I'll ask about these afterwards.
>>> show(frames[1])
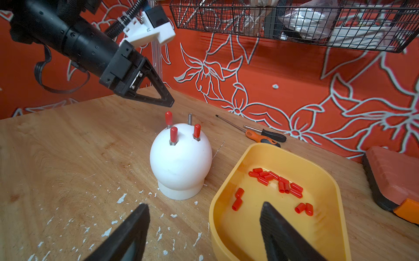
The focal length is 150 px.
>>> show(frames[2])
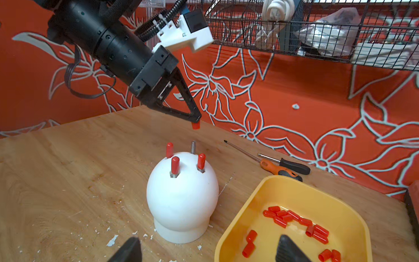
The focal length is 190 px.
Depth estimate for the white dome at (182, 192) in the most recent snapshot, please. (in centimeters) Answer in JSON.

{"answer_cm": 26.8}

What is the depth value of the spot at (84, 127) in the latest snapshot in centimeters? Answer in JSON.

{"answer_cm": 62.1}

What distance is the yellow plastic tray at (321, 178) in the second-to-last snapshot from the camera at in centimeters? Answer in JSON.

{"answer_cm": 28.9}

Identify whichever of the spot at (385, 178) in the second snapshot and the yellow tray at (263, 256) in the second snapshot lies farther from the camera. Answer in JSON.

{"answer": "spot at (385, 178) in the second snapshot"}

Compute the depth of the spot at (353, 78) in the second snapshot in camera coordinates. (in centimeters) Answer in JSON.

{"answer_cm": 47.4}

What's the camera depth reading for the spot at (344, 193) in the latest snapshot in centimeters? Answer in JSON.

{"answer_cm": 45.3}

